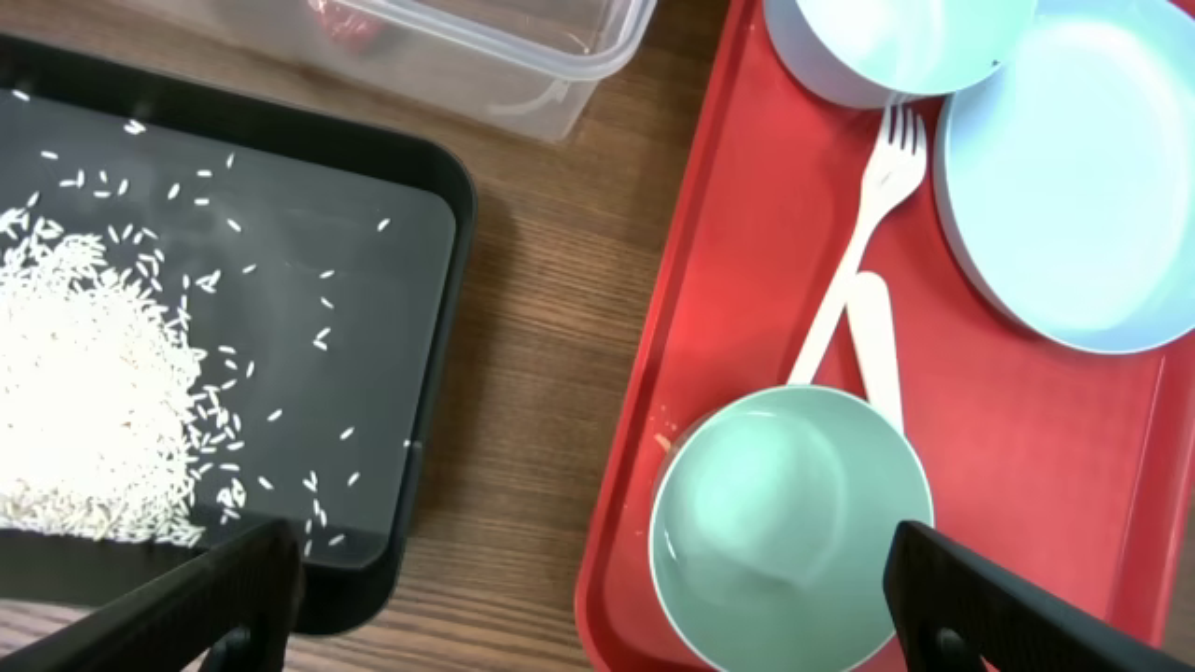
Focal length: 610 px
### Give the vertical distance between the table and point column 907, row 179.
Approximately 1.7 centimeters

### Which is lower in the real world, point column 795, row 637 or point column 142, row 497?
Point column 142, row 497

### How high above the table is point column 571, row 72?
Approximately 9.7 centimeters

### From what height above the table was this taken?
Approximately 27.3 centimeters

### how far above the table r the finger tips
Approximately 17.9 centimeters

